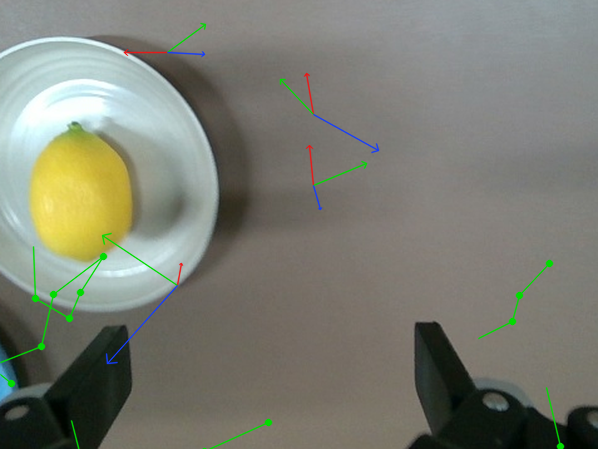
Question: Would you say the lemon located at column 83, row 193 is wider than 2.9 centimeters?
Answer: Yes

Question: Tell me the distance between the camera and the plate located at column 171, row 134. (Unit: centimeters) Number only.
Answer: 34.9

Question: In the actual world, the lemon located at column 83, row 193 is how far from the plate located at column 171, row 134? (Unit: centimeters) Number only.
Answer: 7.2

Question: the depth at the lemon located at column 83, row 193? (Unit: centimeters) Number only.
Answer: 30.7

